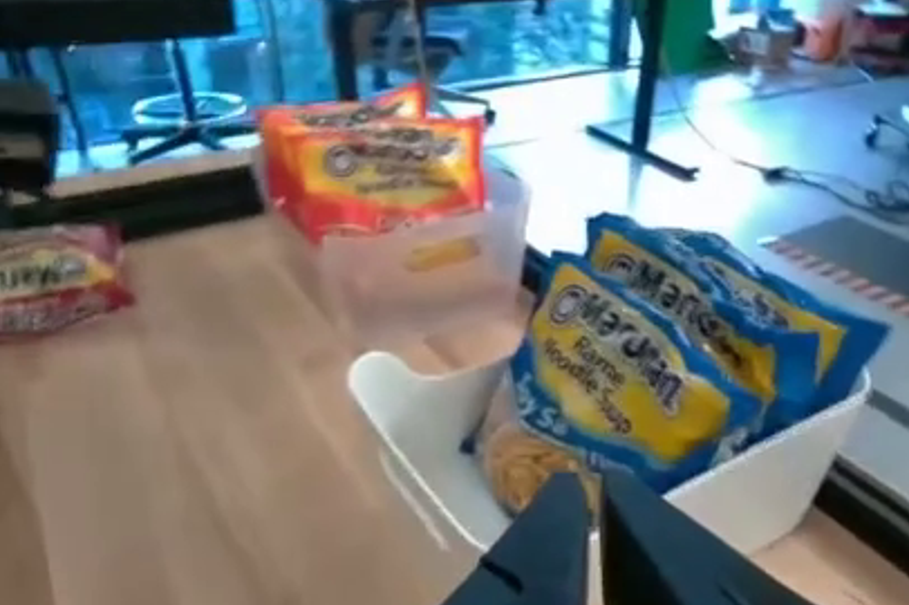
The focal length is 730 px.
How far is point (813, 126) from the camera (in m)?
3.69
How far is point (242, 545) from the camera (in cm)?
32.8
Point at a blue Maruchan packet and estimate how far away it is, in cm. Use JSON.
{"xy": [766, 355], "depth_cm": 26.9}
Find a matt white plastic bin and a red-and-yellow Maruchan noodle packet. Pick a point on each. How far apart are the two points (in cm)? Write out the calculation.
Matt white plastic bin: pixel (751, 496), depth: about 28.5 cm
Red-and-yellow Maruchan noodle packet: pixel (388, 175), depth: about 46.0 cm
Difference in the image plane: about 24.8 cm
Depth difference = 46.0 - 28.5 = 17.5 cm
Total distance = sqrt(difference in the image plane^2 + depth difference^2) = sqrt(24.8^2 + 17.5^2) = 30.4 cm
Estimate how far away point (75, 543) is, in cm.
32.6
